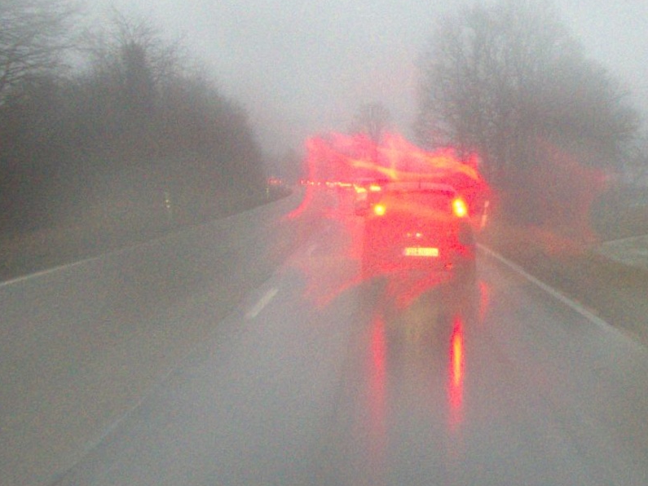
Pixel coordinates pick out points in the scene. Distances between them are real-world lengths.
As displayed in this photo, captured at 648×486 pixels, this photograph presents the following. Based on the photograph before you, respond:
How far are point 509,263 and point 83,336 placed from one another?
23.2 feet

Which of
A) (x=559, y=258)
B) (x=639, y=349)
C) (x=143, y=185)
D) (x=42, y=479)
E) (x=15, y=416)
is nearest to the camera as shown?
(x=42, y=479)

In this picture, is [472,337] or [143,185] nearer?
[472,337]

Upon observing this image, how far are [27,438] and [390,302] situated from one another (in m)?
10.6

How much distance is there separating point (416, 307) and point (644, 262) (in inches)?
232

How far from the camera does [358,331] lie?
18.2m

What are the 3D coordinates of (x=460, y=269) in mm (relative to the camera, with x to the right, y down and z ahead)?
(1895, 348, 18144)

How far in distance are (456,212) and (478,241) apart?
49cm

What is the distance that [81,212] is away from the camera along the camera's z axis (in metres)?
41.3

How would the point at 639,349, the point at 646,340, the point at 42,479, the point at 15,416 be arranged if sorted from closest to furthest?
the point at 42,479, the point at 15,416, the point at 639,349, the point at 646,340

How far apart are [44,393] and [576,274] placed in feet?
42.9

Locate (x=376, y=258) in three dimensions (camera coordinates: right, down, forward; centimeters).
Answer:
(74, 20, 1825)

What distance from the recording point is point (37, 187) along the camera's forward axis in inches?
1595

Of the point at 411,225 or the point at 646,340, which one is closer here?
the point at 646,340

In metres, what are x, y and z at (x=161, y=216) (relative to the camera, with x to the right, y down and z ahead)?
(-4.85, -0.77, 40.05)

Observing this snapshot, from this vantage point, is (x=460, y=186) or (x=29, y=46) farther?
(x=29, y=46)

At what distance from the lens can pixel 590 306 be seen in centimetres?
1627

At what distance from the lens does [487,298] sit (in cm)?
1814

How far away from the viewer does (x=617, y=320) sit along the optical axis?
1440cm

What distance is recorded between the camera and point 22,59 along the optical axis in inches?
1629

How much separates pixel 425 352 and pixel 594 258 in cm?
795

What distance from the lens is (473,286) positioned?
712 inches

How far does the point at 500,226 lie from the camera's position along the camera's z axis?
1808 cm
